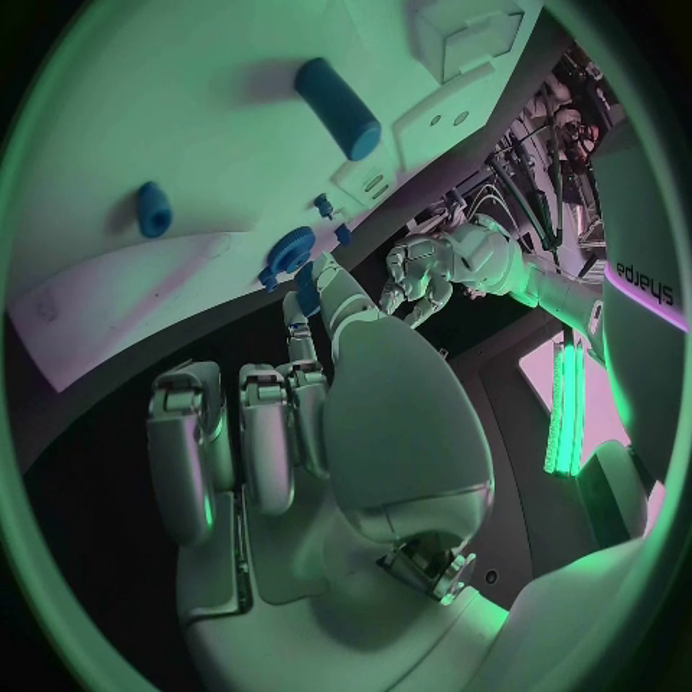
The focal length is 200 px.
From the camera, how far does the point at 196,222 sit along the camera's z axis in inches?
3.06

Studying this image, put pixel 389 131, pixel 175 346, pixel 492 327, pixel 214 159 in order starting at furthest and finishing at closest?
pixel 492 327 > pixel 175 346 > pixel 389 131 > pixel 214 159

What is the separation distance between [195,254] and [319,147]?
10.2 cm

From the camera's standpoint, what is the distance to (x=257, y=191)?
98 millimetres

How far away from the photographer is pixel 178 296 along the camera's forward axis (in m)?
0.125

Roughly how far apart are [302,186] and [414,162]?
0.529 feet

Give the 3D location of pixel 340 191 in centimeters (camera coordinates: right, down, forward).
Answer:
(0.0, -12.8, 17.6)

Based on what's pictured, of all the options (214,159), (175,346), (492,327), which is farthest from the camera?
(492,327)

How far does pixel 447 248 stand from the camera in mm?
235

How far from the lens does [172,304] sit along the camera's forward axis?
0.126 metres

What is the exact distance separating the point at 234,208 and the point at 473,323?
3.115 meters

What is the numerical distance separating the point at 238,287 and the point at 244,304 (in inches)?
3.04

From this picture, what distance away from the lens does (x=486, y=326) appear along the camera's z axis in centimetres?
241.2

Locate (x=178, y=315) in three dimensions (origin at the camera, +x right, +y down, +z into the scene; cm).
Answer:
(-15.4, -2.3, 14.4)

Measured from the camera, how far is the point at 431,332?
8.603 ft

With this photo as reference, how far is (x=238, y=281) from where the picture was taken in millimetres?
193

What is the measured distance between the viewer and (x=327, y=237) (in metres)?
0.272

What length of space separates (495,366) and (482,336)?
2.405 ft

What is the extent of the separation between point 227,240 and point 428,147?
23.2cm

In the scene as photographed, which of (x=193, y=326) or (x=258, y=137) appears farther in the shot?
(x=193, y=326)

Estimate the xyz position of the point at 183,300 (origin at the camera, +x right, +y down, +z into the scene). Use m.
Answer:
(-0.139, -0.032, 0.136)

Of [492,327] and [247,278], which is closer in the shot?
[247,278]

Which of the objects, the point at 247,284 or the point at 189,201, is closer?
the point at 189,201
